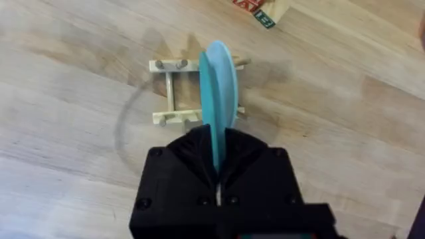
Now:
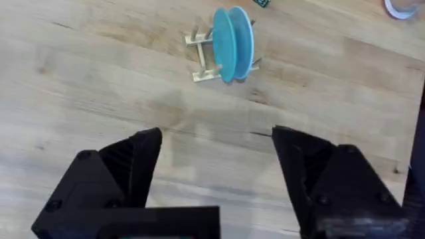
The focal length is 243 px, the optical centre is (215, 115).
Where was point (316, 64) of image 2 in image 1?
[324, 108]
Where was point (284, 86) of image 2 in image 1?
[279, 135]
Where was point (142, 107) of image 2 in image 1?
[87, 154]
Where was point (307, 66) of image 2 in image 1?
[313, 110]
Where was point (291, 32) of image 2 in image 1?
[298, 65]
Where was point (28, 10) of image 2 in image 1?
out of view
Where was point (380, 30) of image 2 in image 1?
[411, 69]
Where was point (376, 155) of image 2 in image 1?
[375, 220]
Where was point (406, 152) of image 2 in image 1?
[410, 218]
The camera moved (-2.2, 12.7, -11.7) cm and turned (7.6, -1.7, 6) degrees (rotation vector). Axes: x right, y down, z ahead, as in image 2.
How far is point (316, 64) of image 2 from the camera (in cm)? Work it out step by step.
Match in image 1: (324, 108)
Lens distortion: small
With the camera's turn undone = (324, 108) rotated by (-7.6, 1.7, -6) degrees = (333, 128)
Parallax in y = 128 - 64 = 64 px
Pixels from centre = 128 - 115 = 13 px
Depth = (focal length * move down - pixels from centre * move ahead) / parallax = (243 * 12.7 - 13 * (-11.7)) / 64 = (3086.1 - (-152.1)) / 64 = 3238.2 / 64 = 50.6 cm
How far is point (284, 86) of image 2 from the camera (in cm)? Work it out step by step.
Match in image 1: (279, 135)
Lens distortion: small
With the camera's turn undone = (279, 135) rotated by (-7.6, 1.7, -6) degrees = (292, 161)
Parallax in y = 161 - 86 = 75 px
Pixels from centre = 161 - 115 = 46 px
Depth = (focal length * move down - pixels from centre * move ahead) / parallax = (243 * 12.7 - 46 * (-11.7)) / 75 = (3086.1 - (-538.2)) / 75 = 3624.3 / 75 = 48.3 cm
